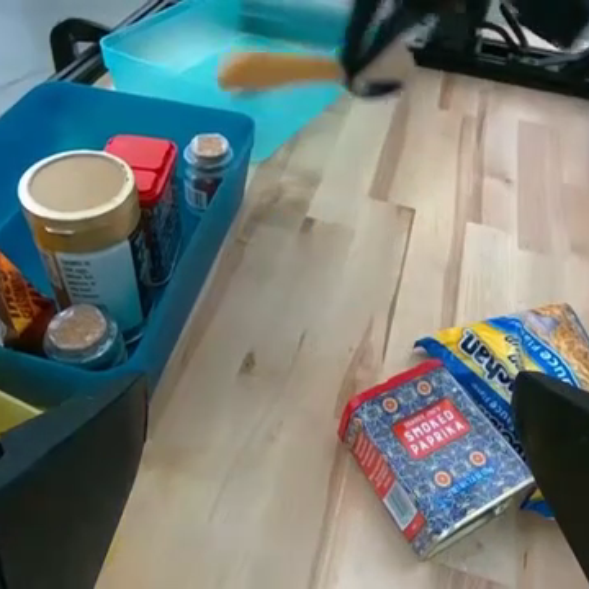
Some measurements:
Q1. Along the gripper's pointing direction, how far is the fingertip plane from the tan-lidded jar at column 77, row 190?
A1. 186 millimetres

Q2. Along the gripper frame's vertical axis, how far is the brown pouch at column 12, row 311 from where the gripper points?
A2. 45 millimetres down

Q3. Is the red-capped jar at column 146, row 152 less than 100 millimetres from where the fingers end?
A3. nope

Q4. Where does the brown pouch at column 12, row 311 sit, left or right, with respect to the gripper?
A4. left

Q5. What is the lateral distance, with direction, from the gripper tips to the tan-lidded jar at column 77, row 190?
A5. 122 millimetres left

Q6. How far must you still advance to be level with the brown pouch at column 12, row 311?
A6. 160 millimetres

